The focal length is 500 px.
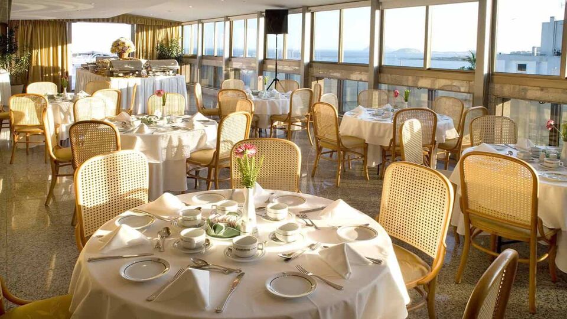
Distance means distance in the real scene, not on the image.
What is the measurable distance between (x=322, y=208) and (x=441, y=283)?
4.38 ft

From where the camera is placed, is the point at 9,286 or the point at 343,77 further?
the point at 343,77

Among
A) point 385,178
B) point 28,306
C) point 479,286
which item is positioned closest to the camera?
point 479,286

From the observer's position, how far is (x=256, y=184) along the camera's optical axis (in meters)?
2.78

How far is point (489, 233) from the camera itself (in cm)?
326

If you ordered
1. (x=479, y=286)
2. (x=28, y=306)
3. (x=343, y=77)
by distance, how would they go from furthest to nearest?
1. (x=343, y=77)
2. (x=28, y=306)
3. (x=479, y=286)

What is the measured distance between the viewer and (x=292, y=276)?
5.87 feet

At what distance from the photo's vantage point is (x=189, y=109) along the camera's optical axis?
1292 cm

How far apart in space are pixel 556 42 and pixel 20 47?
15.8 m

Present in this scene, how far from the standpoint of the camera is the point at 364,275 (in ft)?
5.93

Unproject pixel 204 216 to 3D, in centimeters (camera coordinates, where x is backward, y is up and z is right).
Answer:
(-242, -28, -38)

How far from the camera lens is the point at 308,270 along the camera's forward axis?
1.85 metres

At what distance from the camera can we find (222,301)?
5.28 feet

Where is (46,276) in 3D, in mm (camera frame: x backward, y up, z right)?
(-3367, -785, -1596)

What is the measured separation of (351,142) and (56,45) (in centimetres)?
1421

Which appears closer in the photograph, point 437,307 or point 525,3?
point 437,307

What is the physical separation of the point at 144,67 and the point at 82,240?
9326 millimetres

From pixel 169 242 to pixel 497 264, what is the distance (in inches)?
51.0

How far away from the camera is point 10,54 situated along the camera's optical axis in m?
13.7

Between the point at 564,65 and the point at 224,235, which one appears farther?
the point at 564,65

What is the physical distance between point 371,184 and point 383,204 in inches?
123

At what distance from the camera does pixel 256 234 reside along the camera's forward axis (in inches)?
85.0

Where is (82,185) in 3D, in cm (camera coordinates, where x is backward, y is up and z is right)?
(-265, -14, -106)
